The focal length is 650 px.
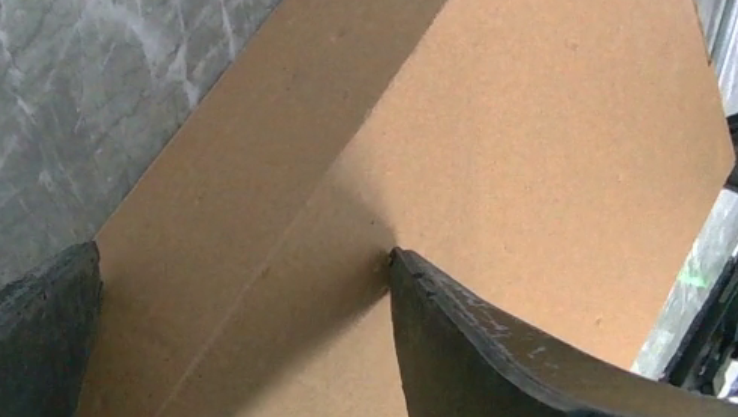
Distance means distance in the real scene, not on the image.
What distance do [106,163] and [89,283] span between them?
0.132 ft

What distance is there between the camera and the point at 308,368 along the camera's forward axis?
141mm

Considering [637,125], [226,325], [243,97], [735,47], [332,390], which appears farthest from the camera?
[735,47]

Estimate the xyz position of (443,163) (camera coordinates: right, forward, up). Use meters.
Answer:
(0.017, 0.159, 0.011)

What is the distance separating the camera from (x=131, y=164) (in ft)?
0.545

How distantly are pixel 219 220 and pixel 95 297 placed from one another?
0.106 ft

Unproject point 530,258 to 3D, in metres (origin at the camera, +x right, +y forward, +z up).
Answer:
(0.045, 0.195, -0.014)

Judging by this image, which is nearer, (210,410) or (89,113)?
(210,410)

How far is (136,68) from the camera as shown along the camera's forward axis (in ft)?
0.527

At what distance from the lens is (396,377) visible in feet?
0.533

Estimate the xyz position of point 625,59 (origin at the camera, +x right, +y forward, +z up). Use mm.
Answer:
(77, 211, 46)

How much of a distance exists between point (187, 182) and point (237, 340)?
4.8cm

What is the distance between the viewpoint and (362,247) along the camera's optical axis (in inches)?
5.71

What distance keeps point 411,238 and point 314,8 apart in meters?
0.070

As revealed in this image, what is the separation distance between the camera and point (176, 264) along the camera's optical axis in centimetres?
13.9

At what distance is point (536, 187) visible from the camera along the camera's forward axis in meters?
0.189

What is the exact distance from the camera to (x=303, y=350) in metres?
0.139

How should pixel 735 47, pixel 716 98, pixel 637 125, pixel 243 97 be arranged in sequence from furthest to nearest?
pixel 735 47
pixel 716 98
pixel 637 125
pixel 243 97

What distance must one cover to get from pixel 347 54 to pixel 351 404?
0.082 metres

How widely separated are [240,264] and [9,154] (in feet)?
0.212

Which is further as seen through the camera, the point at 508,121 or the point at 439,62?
the point at 508,121

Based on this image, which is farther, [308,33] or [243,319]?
[308,33]

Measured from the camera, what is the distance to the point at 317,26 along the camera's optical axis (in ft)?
0.557
